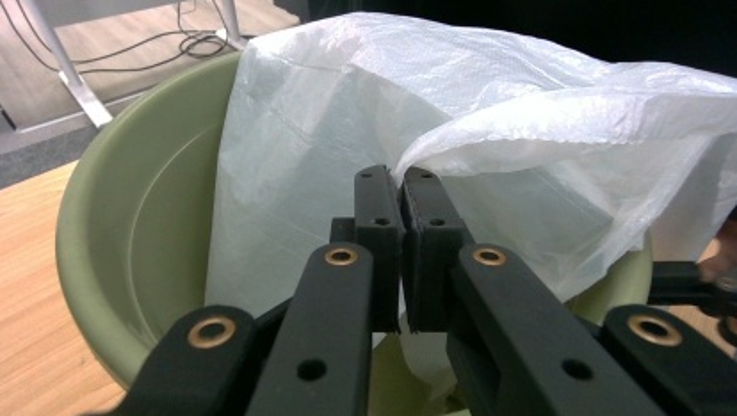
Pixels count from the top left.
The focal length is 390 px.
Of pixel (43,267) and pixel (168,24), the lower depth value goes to pixel (43,267).
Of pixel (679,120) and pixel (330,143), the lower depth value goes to pixel (679,120).
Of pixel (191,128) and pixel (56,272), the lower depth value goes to pixel (191,128).
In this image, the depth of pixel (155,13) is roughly 218cm.
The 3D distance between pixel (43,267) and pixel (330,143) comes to 32cm.
